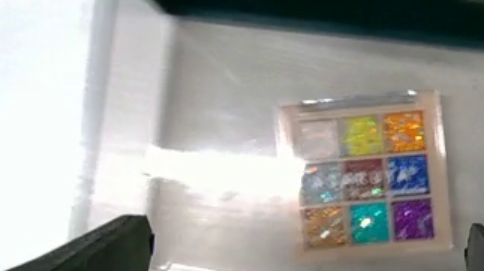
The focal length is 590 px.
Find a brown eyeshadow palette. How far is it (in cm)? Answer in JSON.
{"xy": [369, 153], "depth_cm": 27.6}
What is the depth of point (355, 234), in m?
0.273
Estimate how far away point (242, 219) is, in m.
0.274
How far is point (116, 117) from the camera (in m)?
0.279
